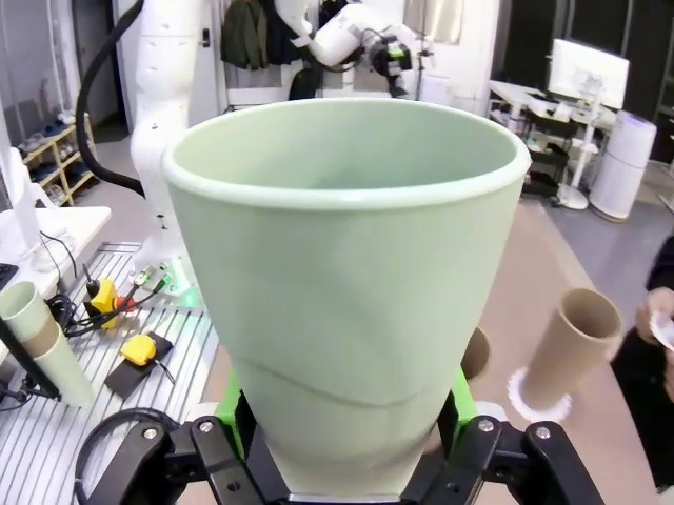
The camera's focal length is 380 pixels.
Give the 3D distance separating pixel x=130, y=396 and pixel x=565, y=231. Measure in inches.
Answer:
approx 105.0 in
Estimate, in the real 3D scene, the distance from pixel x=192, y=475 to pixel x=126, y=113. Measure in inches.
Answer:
Around 187.7 in.
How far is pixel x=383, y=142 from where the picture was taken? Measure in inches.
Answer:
4.5 in.
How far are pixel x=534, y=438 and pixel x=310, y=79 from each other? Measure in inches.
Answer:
Close to 150.8 in.
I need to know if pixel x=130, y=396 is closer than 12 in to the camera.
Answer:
No
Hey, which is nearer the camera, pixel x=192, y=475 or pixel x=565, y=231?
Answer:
That's pixel x=192, y=475.
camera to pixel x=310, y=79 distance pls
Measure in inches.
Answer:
Estimated at 135.2 in.
